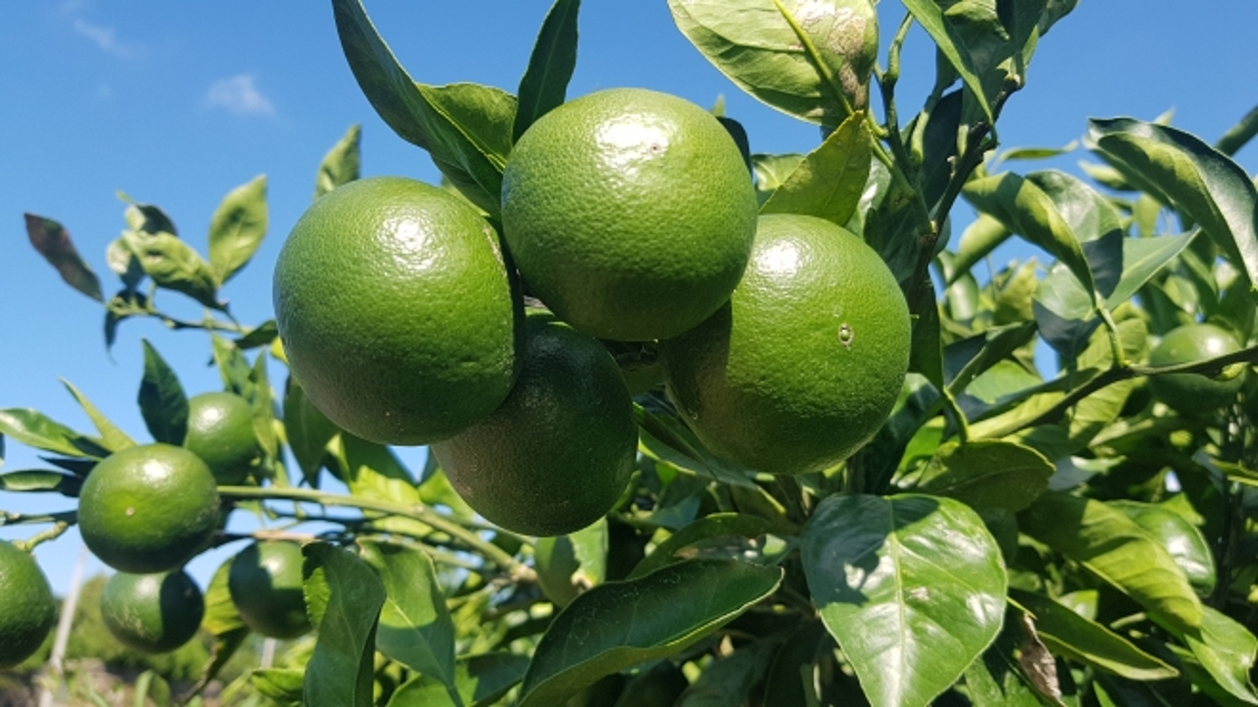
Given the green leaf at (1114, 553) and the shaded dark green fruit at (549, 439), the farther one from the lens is the green leaf.
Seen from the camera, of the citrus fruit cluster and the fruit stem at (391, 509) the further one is the fruit stem.
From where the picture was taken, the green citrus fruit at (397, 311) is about 33 cm away.
